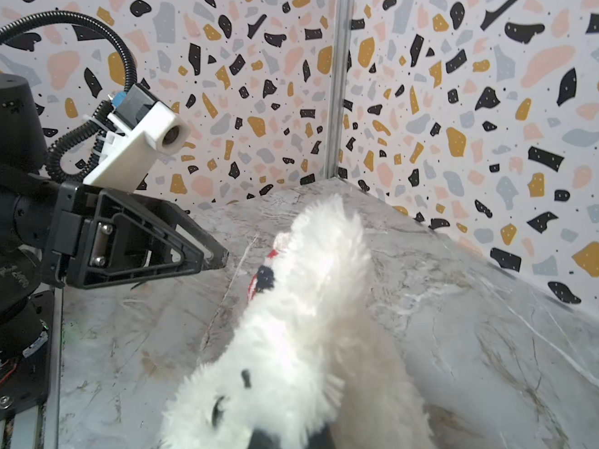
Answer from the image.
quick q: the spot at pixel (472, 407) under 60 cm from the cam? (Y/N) Y
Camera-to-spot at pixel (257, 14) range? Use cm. About 70.7 cm
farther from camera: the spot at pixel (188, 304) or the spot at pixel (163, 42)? The spot at pixel (163, 42)
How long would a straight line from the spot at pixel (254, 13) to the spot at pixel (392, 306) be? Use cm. About 66.6 cm
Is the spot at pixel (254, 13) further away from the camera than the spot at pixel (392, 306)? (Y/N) Y
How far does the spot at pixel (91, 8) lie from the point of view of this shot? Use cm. About 55.0 cm
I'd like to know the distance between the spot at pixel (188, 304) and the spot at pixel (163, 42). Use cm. About 51.0 cm
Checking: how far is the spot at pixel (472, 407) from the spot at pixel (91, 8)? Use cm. About 84.4 cm
